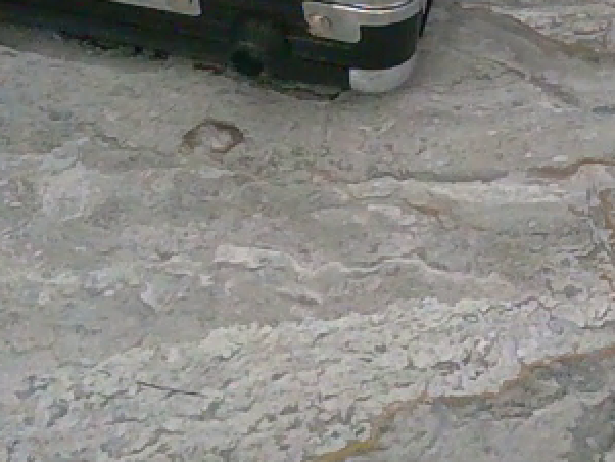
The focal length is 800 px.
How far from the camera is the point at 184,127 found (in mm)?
204

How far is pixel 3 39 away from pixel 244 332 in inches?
4.49

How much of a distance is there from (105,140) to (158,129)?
1.3cm

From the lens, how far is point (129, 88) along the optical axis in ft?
0.699

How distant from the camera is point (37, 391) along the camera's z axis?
166 mm

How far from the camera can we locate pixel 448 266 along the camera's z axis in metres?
0.178

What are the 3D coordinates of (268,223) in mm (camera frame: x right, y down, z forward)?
(-8, -2, 187)

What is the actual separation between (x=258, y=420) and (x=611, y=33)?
0.148m

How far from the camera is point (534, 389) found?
160 mm

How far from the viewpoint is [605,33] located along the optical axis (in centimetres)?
22.0

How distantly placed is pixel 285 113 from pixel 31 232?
0.066m

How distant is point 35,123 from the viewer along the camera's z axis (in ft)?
0.679

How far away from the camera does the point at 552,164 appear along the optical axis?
19.3cm

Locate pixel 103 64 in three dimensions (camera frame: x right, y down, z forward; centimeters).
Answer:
(-5.4, -4.4, 21.8)

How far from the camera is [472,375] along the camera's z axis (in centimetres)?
16.3

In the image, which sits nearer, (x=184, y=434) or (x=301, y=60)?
(x=184, y=434)

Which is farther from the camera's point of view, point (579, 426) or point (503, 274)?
point (503, 274)

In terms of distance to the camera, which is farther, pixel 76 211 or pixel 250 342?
pixel 76 211

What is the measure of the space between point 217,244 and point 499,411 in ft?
0.237

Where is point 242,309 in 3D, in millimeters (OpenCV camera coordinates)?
(-13, 17, 174)
